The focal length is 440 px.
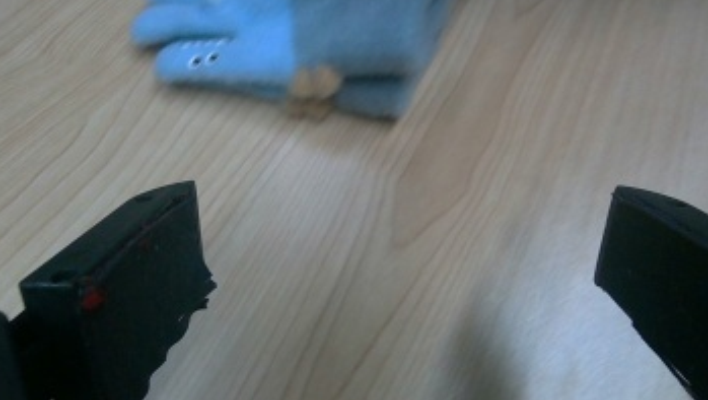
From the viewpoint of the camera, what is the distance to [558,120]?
0.539ft

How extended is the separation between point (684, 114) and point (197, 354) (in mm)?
190

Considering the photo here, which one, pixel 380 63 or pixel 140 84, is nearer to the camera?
pixel 380 63

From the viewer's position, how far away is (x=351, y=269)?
5.44 inches

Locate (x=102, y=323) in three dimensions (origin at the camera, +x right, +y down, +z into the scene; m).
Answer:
(-0.035, 0.017, 0.062)

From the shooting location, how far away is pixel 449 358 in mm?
124

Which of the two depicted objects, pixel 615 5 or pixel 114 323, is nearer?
pixel 114 323

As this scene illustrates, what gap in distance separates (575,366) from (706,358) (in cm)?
6.0

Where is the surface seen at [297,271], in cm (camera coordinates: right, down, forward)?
(-1.8, 2.2, 13.9)

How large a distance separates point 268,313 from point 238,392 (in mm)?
23

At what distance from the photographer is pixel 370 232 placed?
0.14m

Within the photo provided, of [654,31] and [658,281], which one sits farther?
[654,31]

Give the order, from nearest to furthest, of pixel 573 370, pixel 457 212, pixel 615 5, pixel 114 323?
1. pixel 114 323
2. pixel 573 370
3. pixel 457 212
4. pixel 615 5

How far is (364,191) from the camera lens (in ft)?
0.50

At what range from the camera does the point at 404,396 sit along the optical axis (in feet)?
0.39

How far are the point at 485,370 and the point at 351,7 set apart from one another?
122mm

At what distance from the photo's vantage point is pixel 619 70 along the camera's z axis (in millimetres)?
176

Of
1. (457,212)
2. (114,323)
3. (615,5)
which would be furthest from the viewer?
(615,5)

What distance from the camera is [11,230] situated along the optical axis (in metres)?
0.15

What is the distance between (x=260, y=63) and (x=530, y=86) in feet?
0.34

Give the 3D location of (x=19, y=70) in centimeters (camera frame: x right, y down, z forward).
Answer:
(-14.4, -5.6, 18.9)

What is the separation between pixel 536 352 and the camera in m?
0.12

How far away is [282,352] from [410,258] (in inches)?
1.86
